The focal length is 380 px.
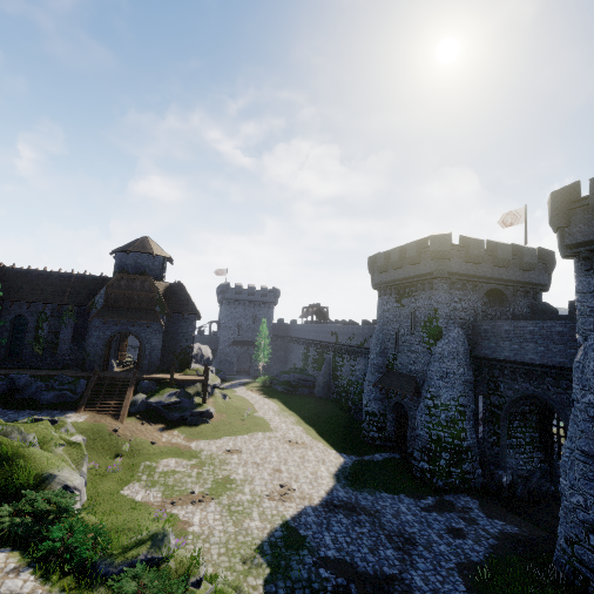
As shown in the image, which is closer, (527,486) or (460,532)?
(460,532)

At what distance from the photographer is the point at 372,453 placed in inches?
1205

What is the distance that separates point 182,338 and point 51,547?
29136 mm

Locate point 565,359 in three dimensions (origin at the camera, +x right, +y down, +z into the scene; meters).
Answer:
(14.95, 3.45, 20.60)

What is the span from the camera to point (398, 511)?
2112 centimetres

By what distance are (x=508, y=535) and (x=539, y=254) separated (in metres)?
20.8

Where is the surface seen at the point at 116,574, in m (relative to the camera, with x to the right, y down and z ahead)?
(-4.91, 7.56, 11.04)

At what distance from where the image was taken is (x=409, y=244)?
29849 mm

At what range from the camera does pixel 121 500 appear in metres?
19.9

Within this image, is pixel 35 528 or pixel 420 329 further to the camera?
pixel 420 329

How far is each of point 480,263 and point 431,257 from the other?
3871mm

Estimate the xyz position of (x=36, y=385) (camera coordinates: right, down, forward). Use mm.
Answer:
(-19767, 6654, 29992)

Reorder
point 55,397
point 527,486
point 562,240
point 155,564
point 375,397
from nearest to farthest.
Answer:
1. point 155,564
2. point 562,240
3. point 527,486
4. point 55,397
5. point 375,397

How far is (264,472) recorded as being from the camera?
80.8ft

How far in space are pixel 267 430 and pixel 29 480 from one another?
72.1 ft

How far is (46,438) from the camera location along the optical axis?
2117cm

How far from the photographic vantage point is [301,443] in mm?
31202

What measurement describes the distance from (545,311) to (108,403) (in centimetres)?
3377

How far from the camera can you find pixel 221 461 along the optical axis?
85.4ft

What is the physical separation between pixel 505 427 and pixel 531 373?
421cm

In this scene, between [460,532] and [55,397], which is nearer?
[460,532]

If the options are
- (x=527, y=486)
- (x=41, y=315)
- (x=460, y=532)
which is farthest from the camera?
(x=41, y=315)

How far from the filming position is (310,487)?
22.8m
